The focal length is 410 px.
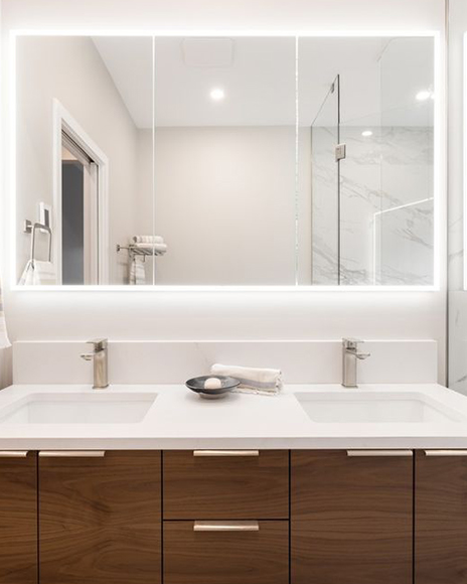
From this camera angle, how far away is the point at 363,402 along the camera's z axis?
4.86 feet

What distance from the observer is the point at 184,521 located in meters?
1.03

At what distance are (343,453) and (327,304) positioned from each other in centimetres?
70

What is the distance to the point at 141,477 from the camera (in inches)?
40.5

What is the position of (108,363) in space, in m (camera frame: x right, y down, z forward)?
(-0.48, 0.28, 1.56)

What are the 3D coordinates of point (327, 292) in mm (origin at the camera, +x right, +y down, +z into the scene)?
(372, 2, 1635)

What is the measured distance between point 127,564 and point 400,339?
1.21 m

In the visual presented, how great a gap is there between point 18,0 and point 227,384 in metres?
1.66

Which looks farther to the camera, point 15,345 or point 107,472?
point 15,345

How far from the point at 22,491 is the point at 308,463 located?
73cm

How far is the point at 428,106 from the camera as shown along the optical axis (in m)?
1.64

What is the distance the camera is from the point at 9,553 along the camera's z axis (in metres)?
1.02

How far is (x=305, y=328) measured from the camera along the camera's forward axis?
1.63 meters

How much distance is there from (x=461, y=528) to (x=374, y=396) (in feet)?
1.62

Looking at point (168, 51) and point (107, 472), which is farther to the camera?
point (168, 51)

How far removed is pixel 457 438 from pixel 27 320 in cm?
150

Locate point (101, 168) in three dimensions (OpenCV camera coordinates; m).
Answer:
(-0.52, -0.49, 1.63)

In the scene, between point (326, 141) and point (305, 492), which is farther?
point (326, 141)

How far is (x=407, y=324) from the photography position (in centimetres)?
164

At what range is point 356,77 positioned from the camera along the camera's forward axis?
1.64m

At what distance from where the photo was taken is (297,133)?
1631mm
